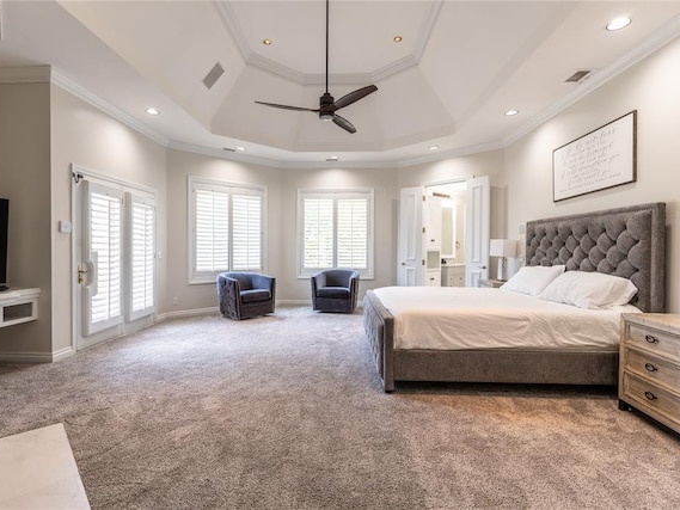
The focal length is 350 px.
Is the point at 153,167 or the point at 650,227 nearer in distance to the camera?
the point at 650,227

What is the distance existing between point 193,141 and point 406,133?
11.8 feet

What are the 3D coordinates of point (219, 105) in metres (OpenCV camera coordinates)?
(-1.81, -2.23, 5.13)

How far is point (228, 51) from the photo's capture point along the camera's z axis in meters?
4.28

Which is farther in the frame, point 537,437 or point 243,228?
point 243,228

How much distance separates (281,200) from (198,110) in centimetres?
266

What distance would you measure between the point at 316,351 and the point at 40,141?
362cm

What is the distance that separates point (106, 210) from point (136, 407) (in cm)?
275

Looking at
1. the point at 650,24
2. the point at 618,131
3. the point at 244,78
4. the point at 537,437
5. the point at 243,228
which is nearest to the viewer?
the point at 537,437

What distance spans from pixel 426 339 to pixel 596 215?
2277 millimetres

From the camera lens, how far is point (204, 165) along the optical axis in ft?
20.1

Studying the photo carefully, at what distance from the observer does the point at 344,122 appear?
440 cm

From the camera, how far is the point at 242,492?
1643 millimetres

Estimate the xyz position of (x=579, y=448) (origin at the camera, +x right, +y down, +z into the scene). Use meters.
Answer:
(1.41, 1.15, 2.12)

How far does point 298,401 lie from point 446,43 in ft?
13.7

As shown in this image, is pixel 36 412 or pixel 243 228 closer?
pixel 36 412

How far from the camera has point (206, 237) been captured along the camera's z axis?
6205 millimetres

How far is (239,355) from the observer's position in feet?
12.5

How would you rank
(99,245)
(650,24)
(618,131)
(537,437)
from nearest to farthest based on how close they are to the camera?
1. (537,437)
2. (650,24)
3. (618,131)
4. (99,245)

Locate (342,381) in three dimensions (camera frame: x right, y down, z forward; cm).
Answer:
(1, 112, 309)

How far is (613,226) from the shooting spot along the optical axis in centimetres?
333

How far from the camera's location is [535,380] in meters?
2.90

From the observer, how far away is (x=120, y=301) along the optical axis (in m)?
4.50
